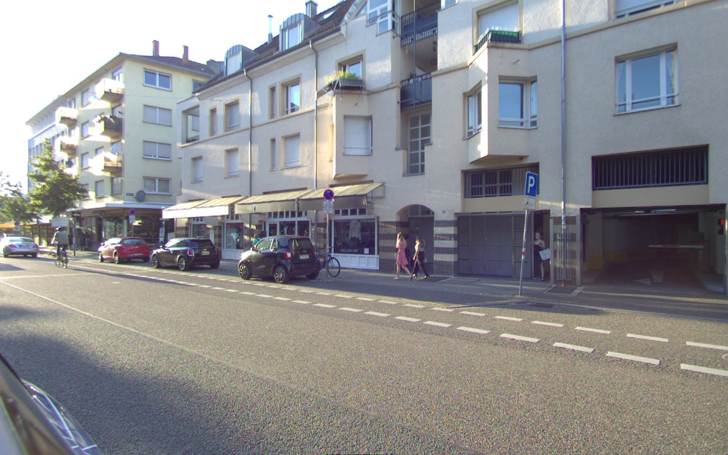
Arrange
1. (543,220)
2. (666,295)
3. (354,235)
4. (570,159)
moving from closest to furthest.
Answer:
(666,295), (570,159), (543,220), (354,235)

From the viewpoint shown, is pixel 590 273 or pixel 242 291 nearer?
pixel 242 291

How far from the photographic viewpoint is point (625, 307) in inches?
332

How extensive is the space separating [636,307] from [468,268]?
674 centimetres

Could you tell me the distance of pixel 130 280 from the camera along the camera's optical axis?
41.3 ft

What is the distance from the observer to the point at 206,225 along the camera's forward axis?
1075 inches

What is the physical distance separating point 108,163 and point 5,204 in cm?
2285

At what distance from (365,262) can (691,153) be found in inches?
462

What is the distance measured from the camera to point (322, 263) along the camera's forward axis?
14529 mm

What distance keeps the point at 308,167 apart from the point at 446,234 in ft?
25.9

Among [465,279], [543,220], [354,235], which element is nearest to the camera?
[465,279]

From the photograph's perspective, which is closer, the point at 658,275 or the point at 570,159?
the point at 570,159

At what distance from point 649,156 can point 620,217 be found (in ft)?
26.4

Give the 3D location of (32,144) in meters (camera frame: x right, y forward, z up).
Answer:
(-44.70, 51.90, 10.87)

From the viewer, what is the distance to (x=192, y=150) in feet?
83.1

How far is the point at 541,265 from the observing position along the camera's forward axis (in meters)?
12.7

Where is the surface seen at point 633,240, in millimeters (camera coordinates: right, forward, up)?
(14466, 19929, -717)

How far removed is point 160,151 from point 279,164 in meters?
19.9

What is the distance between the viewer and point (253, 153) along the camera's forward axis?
2108 centimetres

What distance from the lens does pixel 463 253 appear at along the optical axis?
49.1 ft

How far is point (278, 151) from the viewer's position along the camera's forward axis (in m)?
19.8

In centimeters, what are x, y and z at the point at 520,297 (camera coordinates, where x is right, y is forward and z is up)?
(415, 967, -178)

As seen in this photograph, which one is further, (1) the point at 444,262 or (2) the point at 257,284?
(1) the point at 444,262
